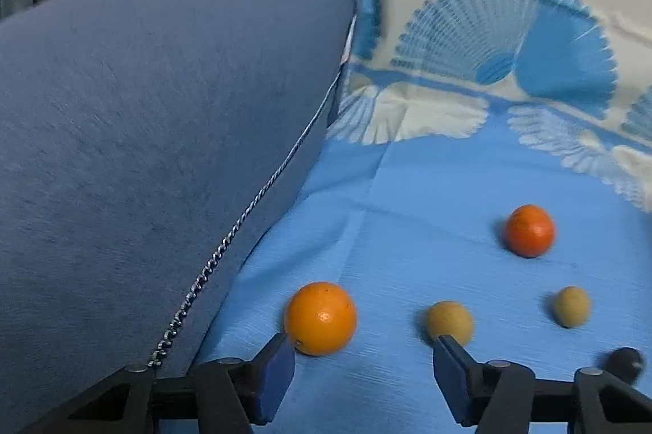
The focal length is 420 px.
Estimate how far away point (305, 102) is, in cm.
31.7
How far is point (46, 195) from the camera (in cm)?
10.3
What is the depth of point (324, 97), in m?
0.378
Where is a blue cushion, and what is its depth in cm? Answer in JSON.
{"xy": [105, 132], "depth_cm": 12.8}
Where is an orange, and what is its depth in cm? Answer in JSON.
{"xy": [319, 319], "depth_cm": 21.2}
